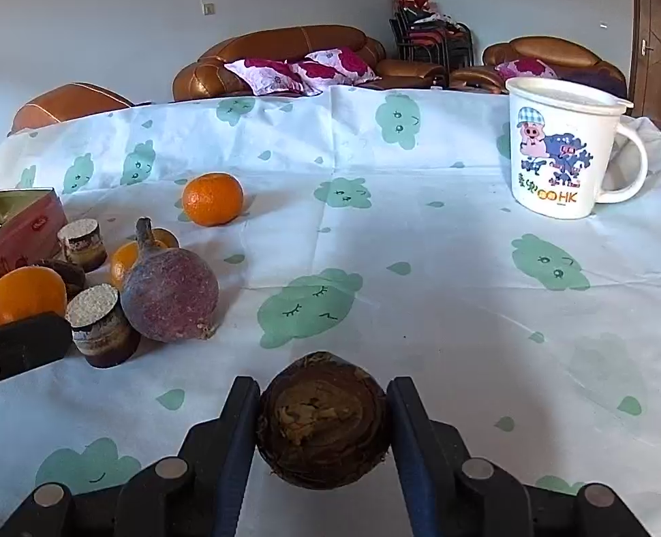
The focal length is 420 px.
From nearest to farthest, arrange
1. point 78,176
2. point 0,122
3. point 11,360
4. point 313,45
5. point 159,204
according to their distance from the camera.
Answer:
point 11,360
point 159,204
point 78,176
point 0,122
point 313,45

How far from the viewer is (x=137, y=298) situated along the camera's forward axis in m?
0.174

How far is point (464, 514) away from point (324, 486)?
45 mm

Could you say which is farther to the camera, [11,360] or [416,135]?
[416,135]

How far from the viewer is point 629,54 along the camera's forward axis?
9.013 feet

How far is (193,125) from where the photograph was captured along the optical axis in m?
0.423

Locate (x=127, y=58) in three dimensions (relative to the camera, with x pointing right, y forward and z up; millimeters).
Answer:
(-1273, 2191, 1343)

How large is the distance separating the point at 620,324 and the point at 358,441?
17.4 cm

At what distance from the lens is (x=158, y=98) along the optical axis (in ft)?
8.099

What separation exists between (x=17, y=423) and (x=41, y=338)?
78mm

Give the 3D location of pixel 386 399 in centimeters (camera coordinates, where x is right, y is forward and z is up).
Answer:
(1.5, 11.1, -3.6)

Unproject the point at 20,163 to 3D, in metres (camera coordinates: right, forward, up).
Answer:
(-0.419, 0.440, 0.147)

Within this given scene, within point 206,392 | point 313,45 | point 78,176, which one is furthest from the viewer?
point 313,45

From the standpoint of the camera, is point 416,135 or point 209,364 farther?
point 416,135

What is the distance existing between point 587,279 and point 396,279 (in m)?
0.121

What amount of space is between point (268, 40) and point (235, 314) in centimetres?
303.3

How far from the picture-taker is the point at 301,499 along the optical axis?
128 mm

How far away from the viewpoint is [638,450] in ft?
0.407

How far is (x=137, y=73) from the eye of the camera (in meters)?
2.287

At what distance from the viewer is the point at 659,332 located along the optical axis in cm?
17.3

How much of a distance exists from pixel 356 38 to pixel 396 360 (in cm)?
372.8

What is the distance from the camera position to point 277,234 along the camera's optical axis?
0.286 meters

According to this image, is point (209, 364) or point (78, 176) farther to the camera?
point (78, 176)
